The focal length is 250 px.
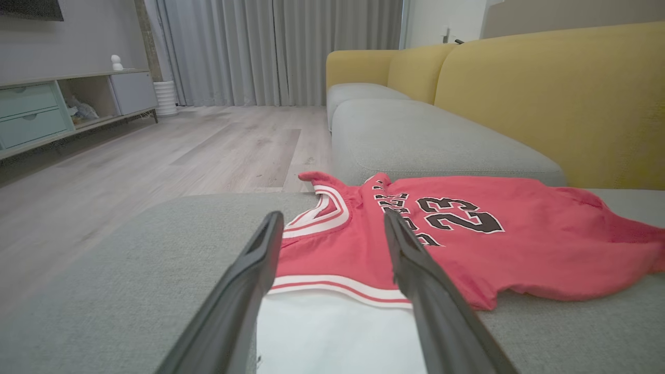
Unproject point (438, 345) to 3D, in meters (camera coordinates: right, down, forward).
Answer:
(0.027, 0.037, 0.062)

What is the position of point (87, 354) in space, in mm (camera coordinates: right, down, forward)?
(-177, 113, 172)

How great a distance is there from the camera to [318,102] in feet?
11.314

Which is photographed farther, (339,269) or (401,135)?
(401,135)

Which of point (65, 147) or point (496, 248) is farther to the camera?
point (65, 147)

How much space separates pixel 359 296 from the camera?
7.91 inches

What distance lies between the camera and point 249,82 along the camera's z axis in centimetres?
329.4

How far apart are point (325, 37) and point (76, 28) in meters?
2.395

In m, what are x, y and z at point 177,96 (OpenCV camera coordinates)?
(-2.035, -1.342, 3.302)

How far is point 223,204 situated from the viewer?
374 mm

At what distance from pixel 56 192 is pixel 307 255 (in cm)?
159.0

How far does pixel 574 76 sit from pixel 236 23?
3.452 metres

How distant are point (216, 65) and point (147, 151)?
202.8cm

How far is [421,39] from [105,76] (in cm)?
273.1

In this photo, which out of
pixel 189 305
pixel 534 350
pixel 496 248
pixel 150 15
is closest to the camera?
pixel 534 350

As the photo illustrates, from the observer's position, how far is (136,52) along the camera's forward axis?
8.204 ft

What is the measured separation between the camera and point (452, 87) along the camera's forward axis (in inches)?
50.83

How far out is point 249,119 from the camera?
8.570 ft

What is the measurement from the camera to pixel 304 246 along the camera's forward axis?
0.257 m

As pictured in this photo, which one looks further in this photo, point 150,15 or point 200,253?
point 150,15

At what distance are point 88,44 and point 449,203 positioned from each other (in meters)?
3.002

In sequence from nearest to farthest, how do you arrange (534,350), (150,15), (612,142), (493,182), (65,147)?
1. (534,350)
2. (493,182)
3. (612,142)
4. (65,147)
5. (150,15)

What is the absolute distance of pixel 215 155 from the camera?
64.47 inches
